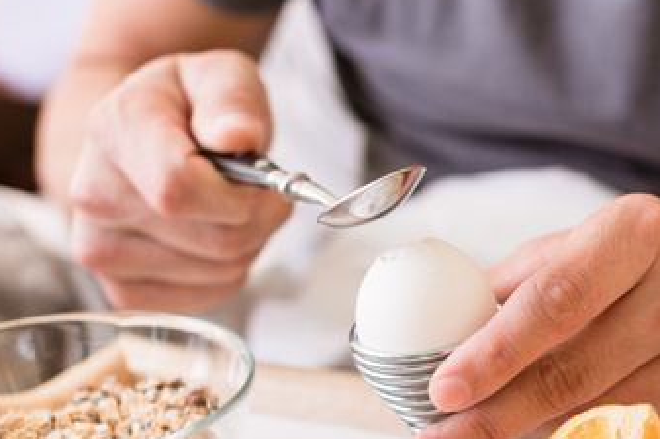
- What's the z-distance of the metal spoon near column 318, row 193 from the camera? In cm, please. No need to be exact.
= 66
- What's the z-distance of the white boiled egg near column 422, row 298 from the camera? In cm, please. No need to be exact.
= 60
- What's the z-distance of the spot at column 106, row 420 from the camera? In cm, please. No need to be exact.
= 65
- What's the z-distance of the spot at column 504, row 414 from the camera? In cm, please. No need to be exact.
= 59
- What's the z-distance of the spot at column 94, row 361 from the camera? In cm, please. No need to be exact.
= 69
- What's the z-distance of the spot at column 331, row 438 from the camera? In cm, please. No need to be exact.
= 70
